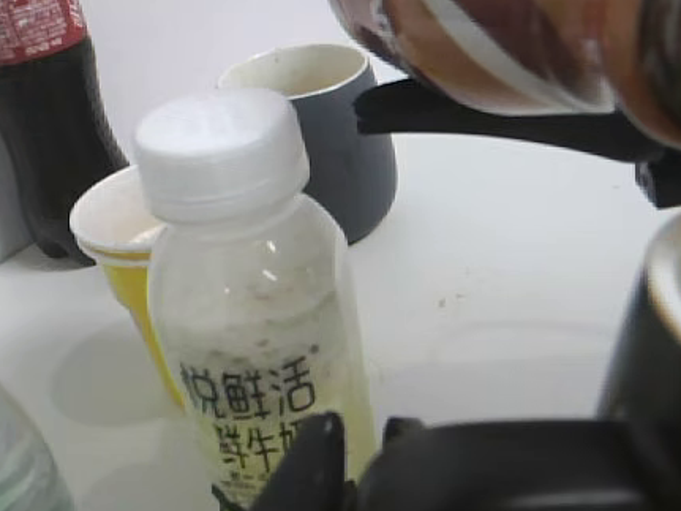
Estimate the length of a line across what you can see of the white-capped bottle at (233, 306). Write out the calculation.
Physical span ≈ 5.2 cm
Endpoints: (153, 327), (351, 277)
Span in the image = √((351 - 153)² + (327 - 277)²) = 204 px
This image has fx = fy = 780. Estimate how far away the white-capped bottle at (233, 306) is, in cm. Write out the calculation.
Depth = focal length × physical span / span in the image = 780 × 5.2 / 204 = 19.9 cm
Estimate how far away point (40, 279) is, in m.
0.41
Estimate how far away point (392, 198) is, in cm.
41.9
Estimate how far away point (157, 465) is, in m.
0.29
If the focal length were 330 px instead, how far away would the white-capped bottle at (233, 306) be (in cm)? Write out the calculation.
Depth = focal length × physical span / span in the image = 330 × 5.2 / 204 = 8.4 cm
